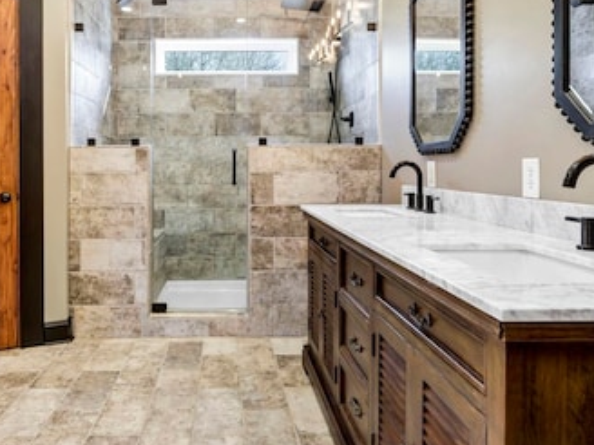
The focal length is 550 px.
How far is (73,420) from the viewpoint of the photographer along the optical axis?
2.40 metres

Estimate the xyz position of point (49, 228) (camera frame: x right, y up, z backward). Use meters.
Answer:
(-1.55, -0.04, -3.32)

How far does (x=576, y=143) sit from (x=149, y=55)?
150 inches

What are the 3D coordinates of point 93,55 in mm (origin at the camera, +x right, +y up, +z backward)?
(-1532, 1259, -3910)

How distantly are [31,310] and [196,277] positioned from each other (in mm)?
1267

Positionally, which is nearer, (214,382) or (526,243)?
(526,243)

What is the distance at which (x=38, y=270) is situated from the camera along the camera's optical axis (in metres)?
3.29

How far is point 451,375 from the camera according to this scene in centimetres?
116

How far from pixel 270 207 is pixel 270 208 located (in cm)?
1

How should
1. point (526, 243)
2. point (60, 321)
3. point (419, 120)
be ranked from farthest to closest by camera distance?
point (60, 321)
point (419, 120)
point (526, 243)

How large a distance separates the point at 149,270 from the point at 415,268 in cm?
261

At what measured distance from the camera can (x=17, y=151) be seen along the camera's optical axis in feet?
10.3

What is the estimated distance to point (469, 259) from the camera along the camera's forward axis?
5.28 ft

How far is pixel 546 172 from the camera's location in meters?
1.86

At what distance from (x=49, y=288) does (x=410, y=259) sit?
2.74 m

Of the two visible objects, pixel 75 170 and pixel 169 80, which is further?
pixel 169 80

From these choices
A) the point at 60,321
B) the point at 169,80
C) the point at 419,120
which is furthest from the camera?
the point at 169,80

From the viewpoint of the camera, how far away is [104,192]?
3429 mm

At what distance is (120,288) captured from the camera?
351cm

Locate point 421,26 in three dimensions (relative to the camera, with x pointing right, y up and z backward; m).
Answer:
(0.61, 0.99, -2.78)

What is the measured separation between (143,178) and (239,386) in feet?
4.71

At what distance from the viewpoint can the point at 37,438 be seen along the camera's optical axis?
7.30 ft

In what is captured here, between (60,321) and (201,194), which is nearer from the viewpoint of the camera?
(60,321)
